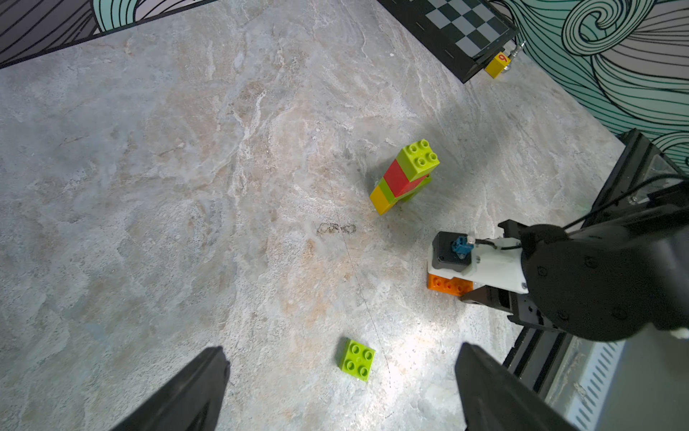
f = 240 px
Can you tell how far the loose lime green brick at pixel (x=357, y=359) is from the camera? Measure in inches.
11.0in.
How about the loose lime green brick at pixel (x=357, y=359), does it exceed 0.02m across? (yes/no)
Yes
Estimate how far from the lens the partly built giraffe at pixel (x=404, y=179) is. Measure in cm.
It's roughly 27.9cm from the lens.
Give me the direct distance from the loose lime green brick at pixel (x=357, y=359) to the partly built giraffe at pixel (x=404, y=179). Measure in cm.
It comes to 20.2cm.
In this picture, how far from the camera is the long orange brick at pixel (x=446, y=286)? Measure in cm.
Its depth is about 33.0cm.
